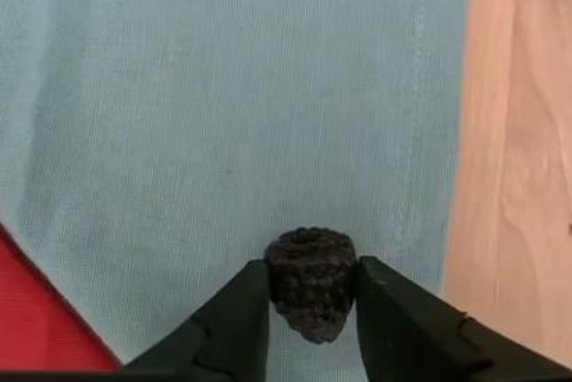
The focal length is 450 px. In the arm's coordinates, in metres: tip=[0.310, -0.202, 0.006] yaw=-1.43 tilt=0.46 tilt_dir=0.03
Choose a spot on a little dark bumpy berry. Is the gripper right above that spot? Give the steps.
Little dark bumpy berry: at (311, 282)
Going straight down, the gripper lands at: (301, 280)
Gap right in the picture ≈ 0.001 m
Gap up in the picture ≈ 0.001 m
Picture right, in the arm's axes = (cos(yaw), sin(yaw)) = (cos(-1.43), sin(-1.43)) = (0.140, -0.990)
Picture up, in the arm's axes = (-sin(yaw), cos(yaw)) = (0.990, 0.140)
Move = gap right × picture right + gap up × picture up = 0.001 × (0.140, -0.990) + 0.001 × (0.990, 0.140) = (0.001, -0.001) m
New position = tip + move = (0.310, -0.202) + (0.001, -0.001) = (0.311, -0.203) m
Distance to move = √(0.001² + (-0.001)²) = 0.001 m
Lined up (within 0.02 m)? 0.001 < 0.02, so yes
